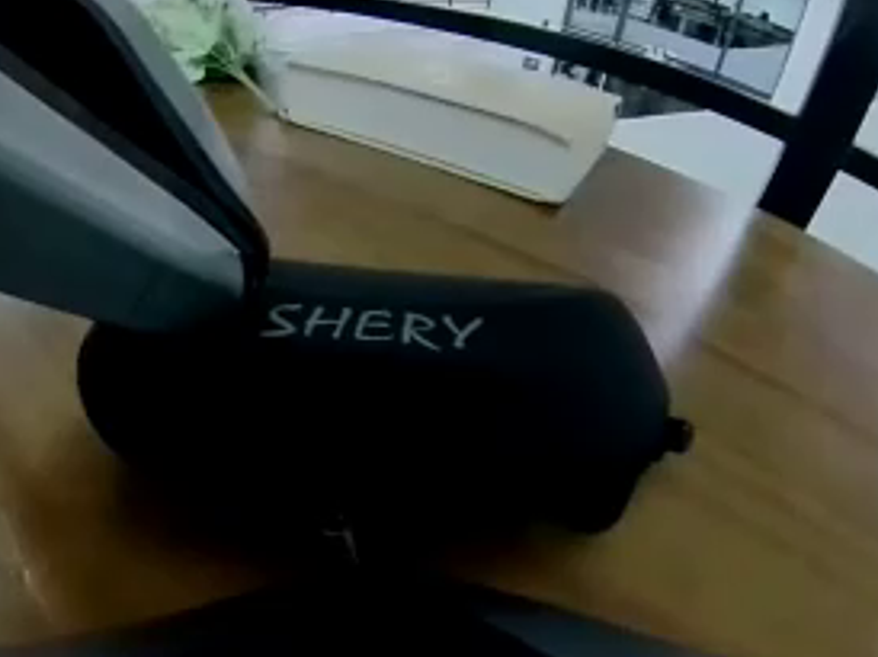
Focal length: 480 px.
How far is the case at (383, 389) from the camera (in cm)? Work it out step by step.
Physical size: about 6.4 cm
Endpoints: (372, 531), (393, 272)
Size in pixels = sqrt((393 - 372)^2 + (531 - 272)^2) = 260 px
Depth = focal length * physical size / size in pixels = 480 * 6.4 / 260 = 11.8 cm
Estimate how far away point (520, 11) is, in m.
4.798
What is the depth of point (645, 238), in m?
0.261
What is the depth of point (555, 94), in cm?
30.5
